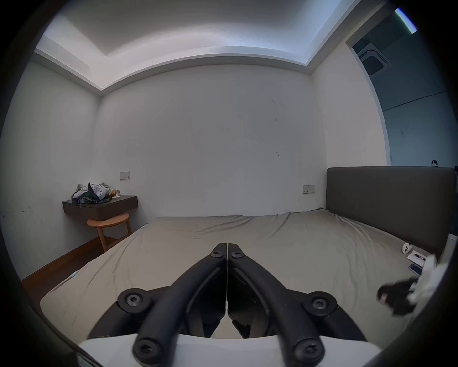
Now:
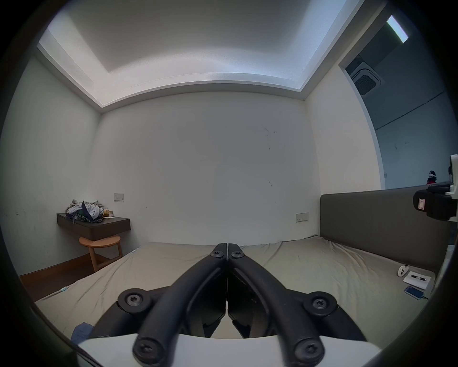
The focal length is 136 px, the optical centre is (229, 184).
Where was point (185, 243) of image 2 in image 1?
[193, 216]
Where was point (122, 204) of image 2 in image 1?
[129, 182]
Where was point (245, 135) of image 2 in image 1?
[251, 106]
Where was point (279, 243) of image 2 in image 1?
[286, 214]
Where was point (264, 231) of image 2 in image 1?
[271, 202]
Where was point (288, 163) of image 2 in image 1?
[295, 135]
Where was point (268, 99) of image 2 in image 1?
[274, 71]
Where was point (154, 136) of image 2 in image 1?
[157, 111]
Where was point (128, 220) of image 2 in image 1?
[135, 197]
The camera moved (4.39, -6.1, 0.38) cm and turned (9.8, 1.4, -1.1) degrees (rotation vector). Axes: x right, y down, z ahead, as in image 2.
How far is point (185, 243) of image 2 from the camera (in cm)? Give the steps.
Match in image 1: (193, 216)
Lens distortion: too large to triangulate
Estimated depth ≈ 129.8 cm
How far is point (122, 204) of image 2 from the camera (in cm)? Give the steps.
Match in image 1: (129, 182)
Lens distortion: too large to triangulate
Estimated depth ≈ 129.7 cm
